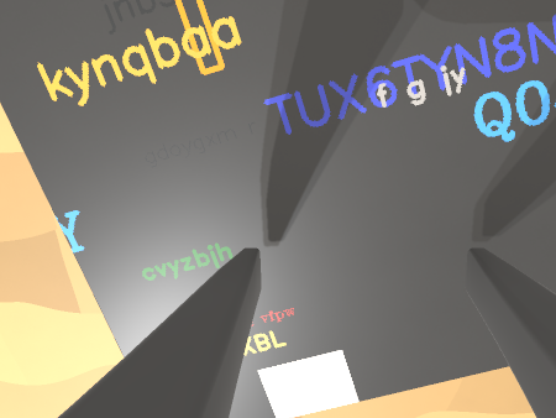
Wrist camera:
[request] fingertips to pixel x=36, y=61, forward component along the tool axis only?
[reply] 8 mm.
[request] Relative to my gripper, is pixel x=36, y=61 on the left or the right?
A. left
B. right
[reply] A. left
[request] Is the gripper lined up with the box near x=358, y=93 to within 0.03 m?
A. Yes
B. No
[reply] B. No
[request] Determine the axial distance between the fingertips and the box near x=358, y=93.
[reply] 10 mm.
